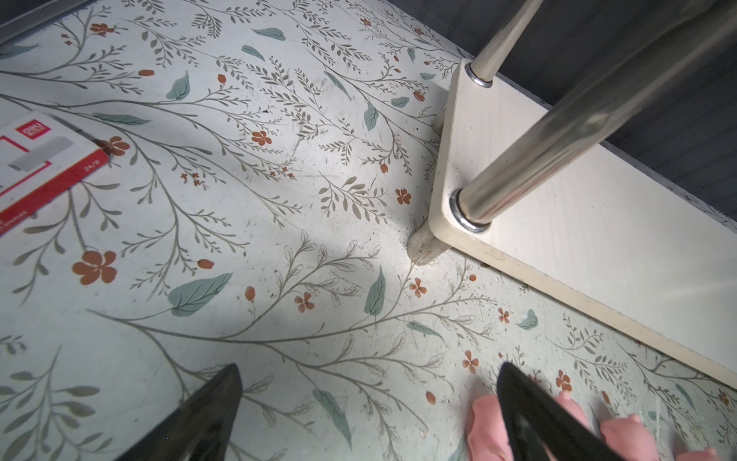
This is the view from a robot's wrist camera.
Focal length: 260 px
Assess if the spot at pixel (x=368, y=184) is at a larger distance from the camera than the spot at pixel (x=277, y=20). -> no
Please tell me whether the spot at pixel (x=415, y=304) or the spot at pixel (x=646, y=155) is farther from the camera. -> the spot at pixel (x=646, y=155)
how far between the spot at pixel (x=118, y=407) and the spot at pixel (x=415, y=304)
(Unit: cm) -> 17.0 cm
Estimate the real-world distance between the spot at pixel (x=122, y=133) and the spot at pixel (x=277, y=20). (Unit: cm) -> 19.5 cm
which of the spot at pixel (x=122, y=133) and the spot at pixel (x=118, y=407) does the camera see from farther away -> the spot at pixel (x=122, y=133)
For this image, determine the depth of the spot at pixel (x=448, y=216). (Unit: cm) -> 15.5 cm
How far from the spot at pixel (x=448, y=216) is the spot at pixel (x=646, y=155) in cm? -> 63.6 cm
